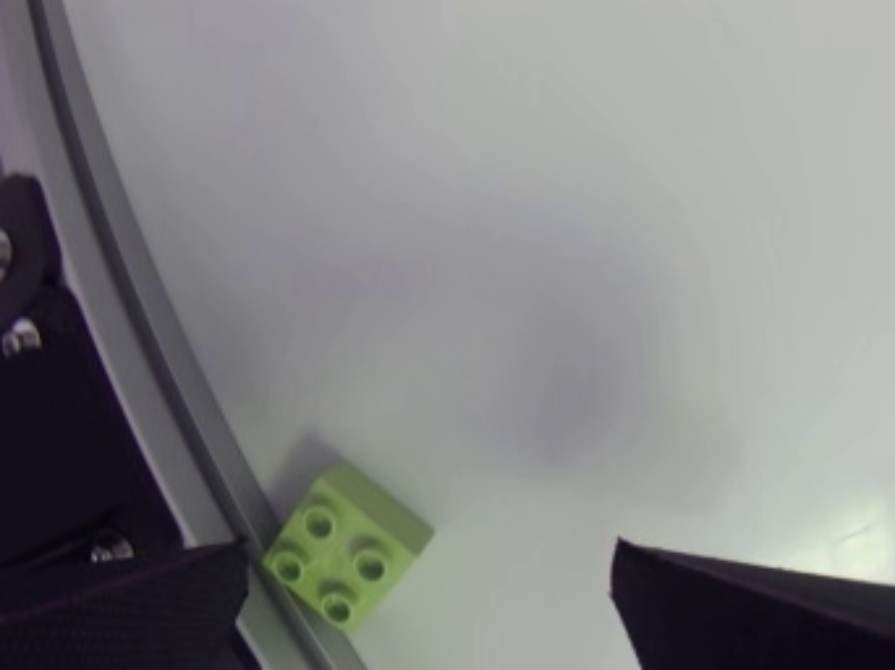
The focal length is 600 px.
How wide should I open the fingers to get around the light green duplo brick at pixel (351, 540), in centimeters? ~3.0 centimeters
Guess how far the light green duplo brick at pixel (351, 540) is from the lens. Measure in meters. ~0.142 meters
